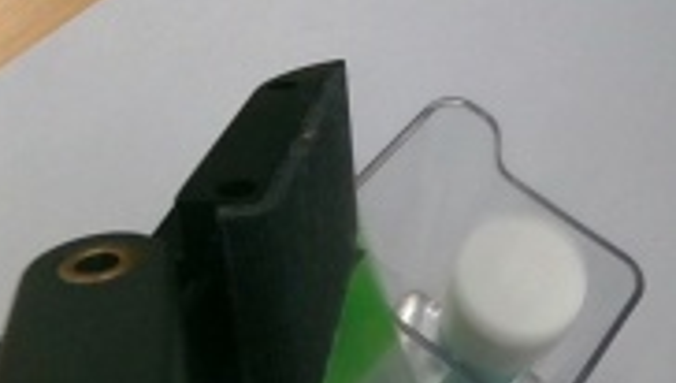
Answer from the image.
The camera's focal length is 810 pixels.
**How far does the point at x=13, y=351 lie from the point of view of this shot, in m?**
0.071 m

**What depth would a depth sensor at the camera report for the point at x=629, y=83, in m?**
0.309 m

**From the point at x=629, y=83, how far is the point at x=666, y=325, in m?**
0.104 m

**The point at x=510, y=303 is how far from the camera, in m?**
0.147 m

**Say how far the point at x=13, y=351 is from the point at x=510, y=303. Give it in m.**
0.096 m

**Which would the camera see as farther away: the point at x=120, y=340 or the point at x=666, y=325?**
the point at x=666, y=325

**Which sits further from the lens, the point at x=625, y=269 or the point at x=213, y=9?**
the point at x=213, y=9

